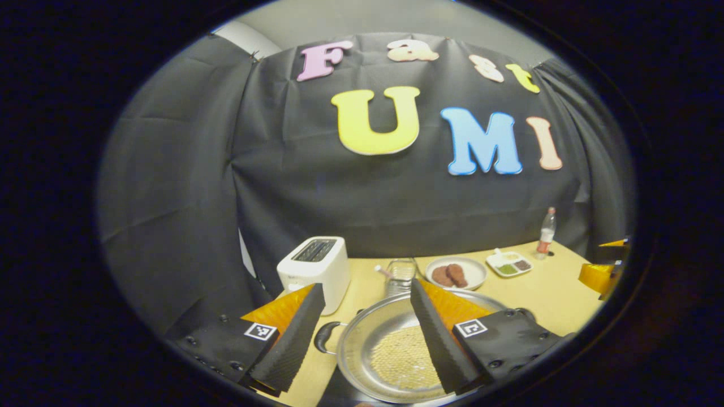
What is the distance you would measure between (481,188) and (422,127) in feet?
1.239

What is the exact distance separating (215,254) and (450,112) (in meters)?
1.176

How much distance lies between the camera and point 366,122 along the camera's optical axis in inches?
25.83

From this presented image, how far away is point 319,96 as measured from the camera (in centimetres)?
65.6

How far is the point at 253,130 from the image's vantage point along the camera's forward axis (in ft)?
2.175

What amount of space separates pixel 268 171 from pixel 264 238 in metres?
0.346

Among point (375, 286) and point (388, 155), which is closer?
point (375, 286)

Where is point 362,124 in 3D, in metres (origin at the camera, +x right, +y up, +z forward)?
(0.003, 0.371, 0.659)

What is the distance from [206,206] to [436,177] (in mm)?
928

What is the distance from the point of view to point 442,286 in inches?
18.59

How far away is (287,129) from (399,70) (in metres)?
0.599

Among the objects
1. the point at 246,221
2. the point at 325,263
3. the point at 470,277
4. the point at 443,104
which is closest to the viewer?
the point at 325,263

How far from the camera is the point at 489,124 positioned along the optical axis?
575 mm

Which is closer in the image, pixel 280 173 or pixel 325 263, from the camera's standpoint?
pixel 325 263

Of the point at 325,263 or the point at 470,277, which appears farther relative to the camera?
the point at 470,277

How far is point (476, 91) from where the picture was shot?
0.546 meters

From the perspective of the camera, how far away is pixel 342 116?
662 mm

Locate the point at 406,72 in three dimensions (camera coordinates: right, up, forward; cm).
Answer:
(20.3, 69.1, 58.3)

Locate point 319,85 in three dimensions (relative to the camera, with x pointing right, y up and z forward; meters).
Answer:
(-0.193, 0.634, 0.646)

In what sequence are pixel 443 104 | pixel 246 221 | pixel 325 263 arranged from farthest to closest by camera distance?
pixel 246 221 > pixel 443 104 > pixel 325 263

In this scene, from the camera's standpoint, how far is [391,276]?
43.6cm

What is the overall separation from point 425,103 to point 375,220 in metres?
0.604

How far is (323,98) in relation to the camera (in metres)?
0.656
